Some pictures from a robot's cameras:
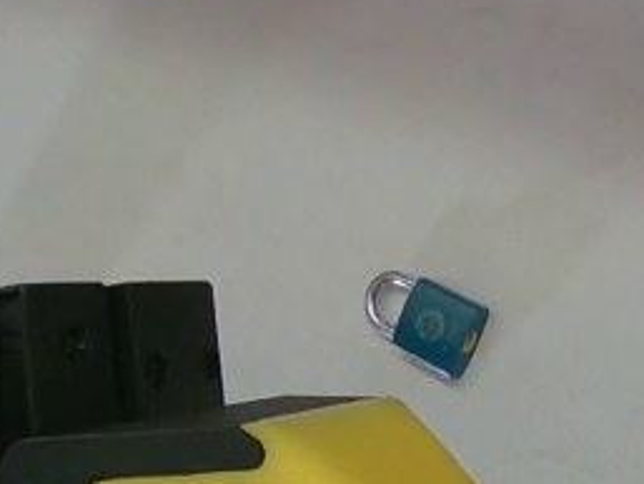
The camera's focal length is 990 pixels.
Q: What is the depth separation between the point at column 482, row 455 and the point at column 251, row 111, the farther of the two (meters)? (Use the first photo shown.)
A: ~0.067 m
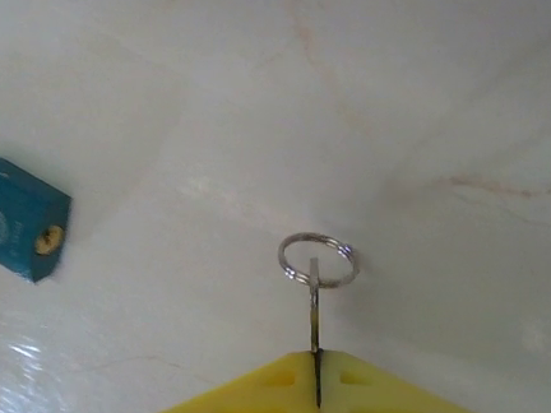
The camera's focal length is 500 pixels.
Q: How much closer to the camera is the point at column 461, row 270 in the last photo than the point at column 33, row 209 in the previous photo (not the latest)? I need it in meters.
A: 0.356 m
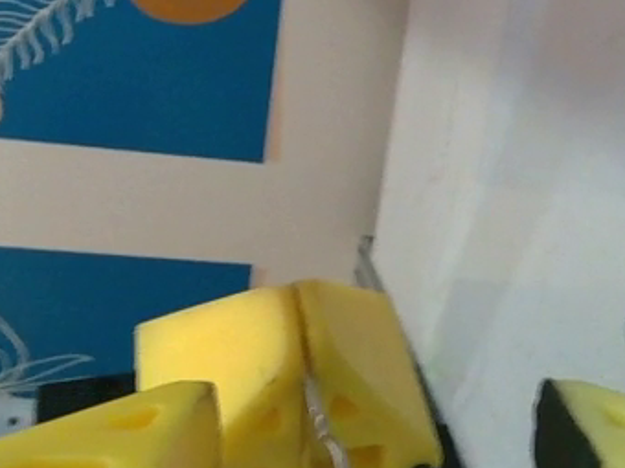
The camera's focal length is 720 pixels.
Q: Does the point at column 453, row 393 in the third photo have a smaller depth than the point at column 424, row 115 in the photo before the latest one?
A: no
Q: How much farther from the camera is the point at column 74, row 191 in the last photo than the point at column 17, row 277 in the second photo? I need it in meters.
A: 0.667 m
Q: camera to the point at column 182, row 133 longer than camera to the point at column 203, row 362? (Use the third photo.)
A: yes
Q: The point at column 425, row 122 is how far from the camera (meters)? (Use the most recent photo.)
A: ~0.631 m
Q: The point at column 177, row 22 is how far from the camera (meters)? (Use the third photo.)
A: ~0.754 m
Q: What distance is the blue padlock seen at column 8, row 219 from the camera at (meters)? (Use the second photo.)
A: ~0.123 m
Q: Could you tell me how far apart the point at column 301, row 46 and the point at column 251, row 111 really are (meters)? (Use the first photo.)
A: ~0.032 m
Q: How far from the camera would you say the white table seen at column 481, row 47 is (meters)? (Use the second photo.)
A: ~0.079 m
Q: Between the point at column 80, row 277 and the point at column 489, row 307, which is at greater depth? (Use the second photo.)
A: the point at column 80, row 277
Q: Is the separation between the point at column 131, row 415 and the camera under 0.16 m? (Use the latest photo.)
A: yes
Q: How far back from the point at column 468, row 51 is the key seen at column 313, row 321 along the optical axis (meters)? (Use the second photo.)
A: ~0.025 m
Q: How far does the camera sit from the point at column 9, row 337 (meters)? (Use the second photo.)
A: ~0.156 m
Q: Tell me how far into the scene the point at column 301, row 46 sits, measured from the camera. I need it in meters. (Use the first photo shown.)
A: ~0.364 m
